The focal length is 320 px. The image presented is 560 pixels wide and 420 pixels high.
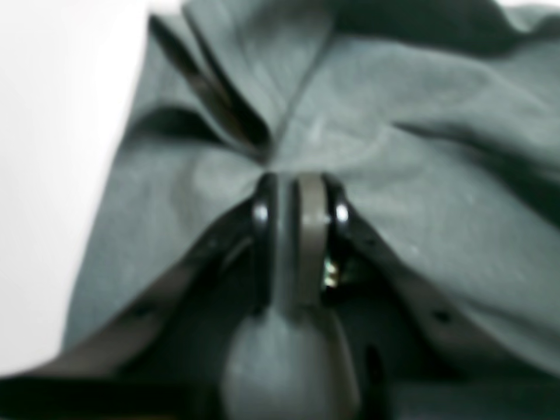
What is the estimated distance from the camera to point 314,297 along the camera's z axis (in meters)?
0.099

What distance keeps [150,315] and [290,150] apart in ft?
0.272

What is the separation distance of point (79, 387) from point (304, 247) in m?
0.063

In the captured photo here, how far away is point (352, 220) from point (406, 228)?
3.8 centimetres

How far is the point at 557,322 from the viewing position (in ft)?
0.359

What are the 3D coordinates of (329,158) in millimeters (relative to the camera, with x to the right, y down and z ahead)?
(20, -20, 123)

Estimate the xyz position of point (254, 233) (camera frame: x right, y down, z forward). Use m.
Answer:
(-0.007, 0.007, 0.091)

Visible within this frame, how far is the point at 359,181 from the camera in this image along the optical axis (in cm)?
12.1

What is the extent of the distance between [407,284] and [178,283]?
0.164ft

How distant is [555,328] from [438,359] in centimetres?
9.4

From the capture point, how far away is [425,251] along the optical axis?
11.6 cm

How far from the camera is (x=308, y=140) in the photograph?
0.413 ft

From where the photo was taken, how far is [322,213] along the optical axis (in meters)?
0.093

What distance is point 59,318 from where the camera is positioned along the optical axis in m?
0.117

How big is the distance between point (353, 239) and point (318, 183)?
0.077 feet

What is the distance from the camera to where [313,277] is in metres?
0.096

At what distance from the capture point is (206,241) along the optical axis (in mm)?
84

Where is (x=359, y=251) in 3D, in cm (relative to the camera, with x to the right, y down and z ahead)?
(2.0, 1.0, 8.0)
